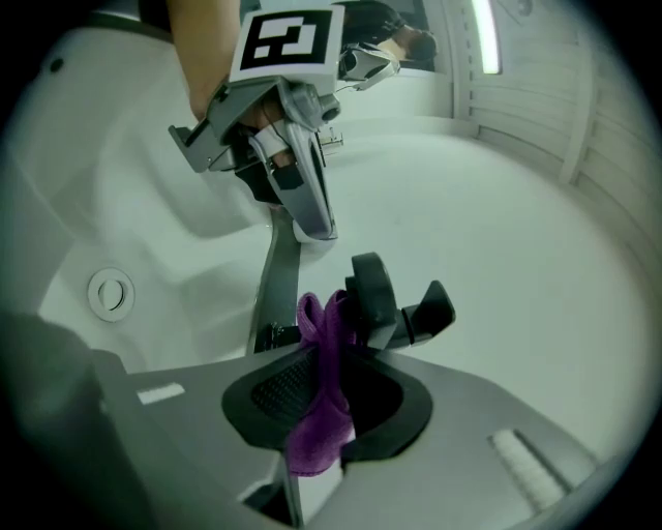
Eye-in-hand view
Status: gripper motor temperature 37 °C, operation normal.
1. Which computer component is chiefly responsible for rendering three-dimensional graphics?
The graphics processing unit
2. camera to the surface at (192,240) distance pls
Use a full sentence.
The distance between the lens and the surface at (192,240) is 19.6 centimeters.
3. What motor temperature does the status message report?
37 °C
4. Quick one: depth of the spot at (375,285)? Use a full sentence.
The spot at (375,285) is at a depth of 6.8 centimeters.
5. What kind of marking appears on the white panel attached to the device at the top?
A blocky black-and-white square code
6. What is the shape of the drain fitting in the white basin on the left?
The drain fitting is round.
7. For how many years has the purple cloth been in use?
The photo does not show how long the purple cloth has been in use.
